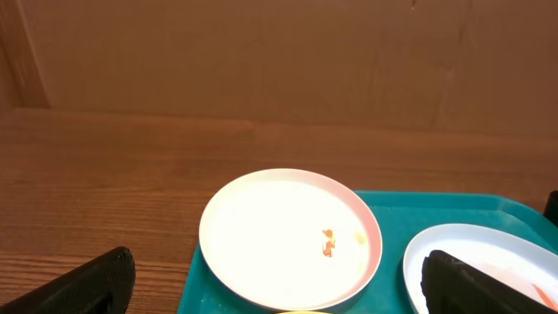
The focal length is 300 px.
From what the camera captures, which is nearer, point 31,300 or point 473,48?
point 31,300

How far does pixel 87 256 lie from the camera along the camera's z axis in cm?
29.9

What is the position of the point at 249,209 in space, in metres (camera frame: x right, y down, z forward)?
(-0.035, 0.061, 0.347)

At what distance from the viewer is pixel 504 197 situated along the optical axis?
39.2 centimetres

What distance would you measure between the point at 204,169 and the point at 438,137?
45.7 centimetres

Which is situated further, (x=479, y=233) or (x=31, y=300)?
(x=479, y=233)

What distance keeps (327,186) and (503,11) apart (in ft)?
1.545

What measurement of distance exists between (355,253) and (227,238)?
13.3cm

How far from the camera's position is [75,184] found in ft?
1.315

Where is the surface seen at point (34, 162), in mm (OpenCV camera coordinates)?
(-366, 8, 442)

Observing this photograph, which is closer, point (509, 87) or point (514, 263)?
point (514, 263)

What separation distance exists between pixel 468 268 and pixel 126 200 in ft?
1.267

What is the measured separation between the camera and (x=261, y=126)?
23.26 inches

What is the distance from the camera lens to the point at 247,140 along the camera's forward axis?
540 mm

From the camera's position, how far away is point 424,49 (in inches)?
21.70

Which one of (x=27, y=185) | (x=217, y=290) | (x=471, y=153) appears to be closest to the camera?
(x=217, y=290)

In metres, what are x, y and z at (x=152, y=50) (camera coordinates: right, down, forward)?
(-0.238, -0.200, 0.560)

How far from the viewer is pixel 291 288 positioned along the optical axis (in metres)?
0.272

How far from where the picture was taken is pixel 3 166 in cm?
42.6

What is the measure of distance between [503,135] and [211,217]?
631mm

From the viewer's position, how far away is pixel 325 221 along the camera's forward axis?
13.50 inches

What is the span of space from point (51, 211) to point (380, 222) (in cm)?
39.6

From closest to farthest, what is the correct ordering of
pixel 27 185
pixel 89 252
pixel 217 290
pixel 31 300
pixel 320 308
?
pixel 31 300 < pixel 320 308 < pixel 217 290 < pixel 89 252 < pixel 27 185
